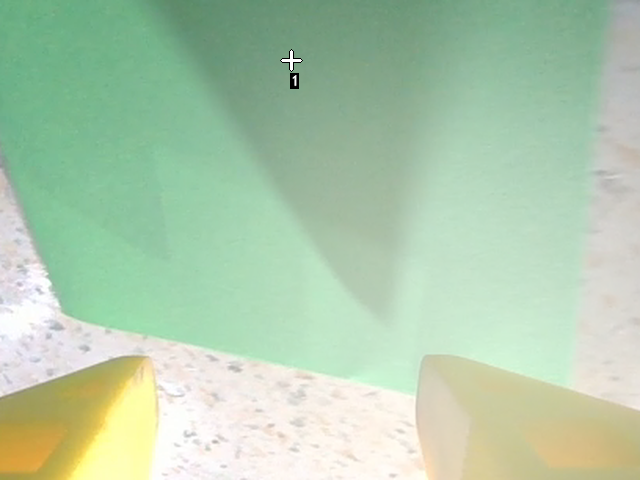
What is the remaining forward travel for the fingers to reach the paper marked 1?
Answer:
0.011 m.
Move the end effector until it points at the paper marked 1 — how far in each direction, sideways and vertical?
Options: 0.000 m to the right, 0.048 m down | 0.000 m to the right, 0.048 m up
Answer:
0.000 m to the right, 0.048 m up
